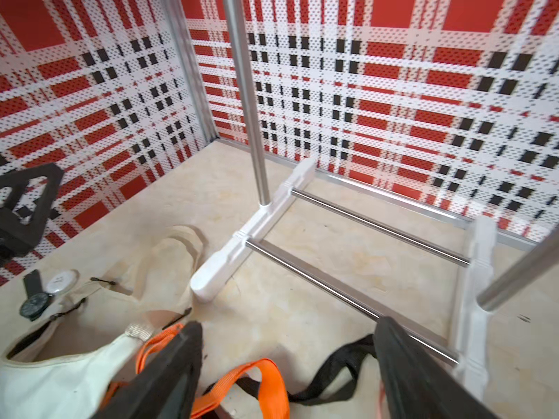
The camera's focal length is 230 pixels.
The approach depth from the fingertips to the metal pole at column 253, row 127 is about 31.8 centimetres.
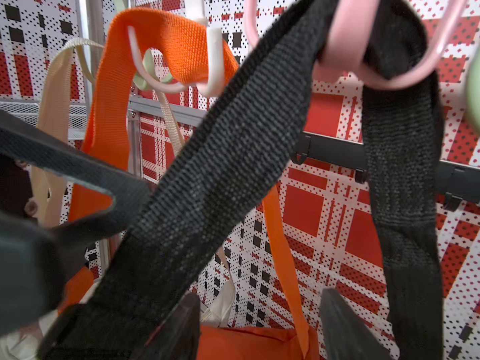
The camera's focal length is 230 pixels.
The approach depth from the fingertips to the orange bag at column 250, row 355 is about 8.4 centimetres.
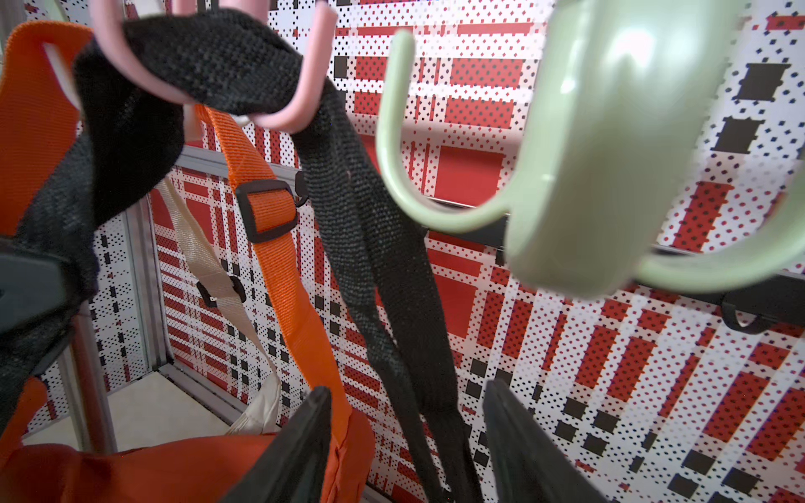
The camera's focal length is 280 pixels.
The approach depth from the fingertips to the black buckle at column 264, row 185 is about 8.1 centimetres.
